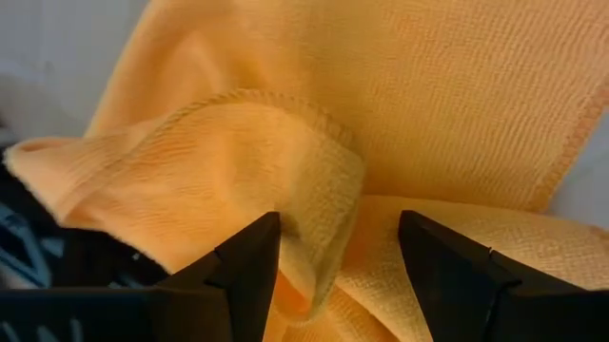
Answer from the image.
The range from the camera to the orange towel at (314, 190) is 4 inches.
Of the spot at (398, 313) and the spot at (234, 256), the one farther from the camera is the spot at (398, 313).
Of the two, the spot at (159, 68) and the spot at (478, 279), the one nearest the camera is the spot at (478, 279).
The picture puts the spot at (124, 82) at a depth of 5 inches.
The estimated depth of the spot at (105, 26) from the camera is 5 inches.
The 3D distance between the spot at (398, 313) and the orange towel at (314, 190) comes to 2 inches.
